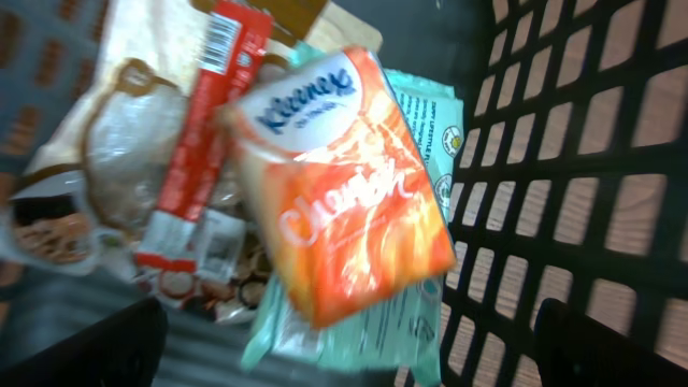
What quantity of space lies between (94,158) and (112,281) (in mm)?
77

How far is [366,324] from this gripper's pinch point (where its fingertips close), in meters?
0.05

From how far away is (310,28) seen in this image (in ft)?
0.71

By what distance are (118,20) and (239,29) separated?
7.1 centimetres

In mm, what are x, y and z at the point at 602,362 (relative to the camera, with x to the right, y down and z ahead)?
(45, 30, 61)

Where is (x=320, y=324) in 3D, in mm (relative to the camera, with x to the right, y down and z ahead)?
(-8, 39, 106)

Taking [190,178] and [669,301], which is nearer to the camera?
[669,301]

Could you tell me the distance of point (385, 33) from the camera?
24.1 cm

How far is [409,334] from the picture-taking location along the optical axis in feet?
0.46

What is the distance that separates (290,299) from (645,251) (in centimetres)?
10.7

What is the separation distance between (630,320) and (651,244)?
2.3 centimetres

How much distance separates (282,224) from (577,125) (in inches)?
4.95

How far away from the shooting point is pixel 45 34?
0.17 meters

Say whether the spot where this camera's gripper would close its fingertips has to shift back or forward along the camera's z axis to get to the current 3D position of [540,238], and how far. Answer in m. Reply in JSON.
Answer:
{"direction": "forward", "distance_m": 0.048}

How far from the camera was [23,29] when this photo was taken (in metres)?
0.16

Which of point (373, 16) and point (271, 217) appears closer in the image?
point (271, 217)

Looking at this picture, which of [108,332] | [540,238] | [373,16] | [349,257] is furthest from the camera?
[373,16]

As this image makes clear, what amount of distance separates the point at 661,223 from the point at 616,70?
6.5 centimetres

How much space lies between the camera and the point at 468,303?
0.18 meters

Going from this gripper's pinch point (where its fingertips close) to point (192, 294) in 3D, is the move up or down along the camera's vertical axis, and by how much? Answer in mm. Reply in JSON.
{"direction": "down", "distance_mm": 25}

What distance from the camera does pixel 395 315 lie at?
0.14m

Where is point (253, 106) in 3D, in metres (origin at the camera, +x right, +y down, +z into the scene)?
(-0.028, -0.026, 0.104)

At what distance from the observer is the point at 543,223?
0.472 ft

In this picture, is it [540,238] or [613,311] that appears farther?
[540,238]

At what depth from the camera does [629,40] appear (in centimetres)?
12.9

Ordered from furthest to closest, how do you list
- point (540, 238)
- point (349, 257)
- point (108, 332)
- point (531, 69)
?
point (531, 69) → point (540, 238) → point (349, 257) → point (108, 332)

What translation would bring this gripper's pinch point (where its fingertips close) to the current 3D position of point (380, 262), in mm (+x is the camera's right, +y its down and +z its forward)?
(11, -13, 10)
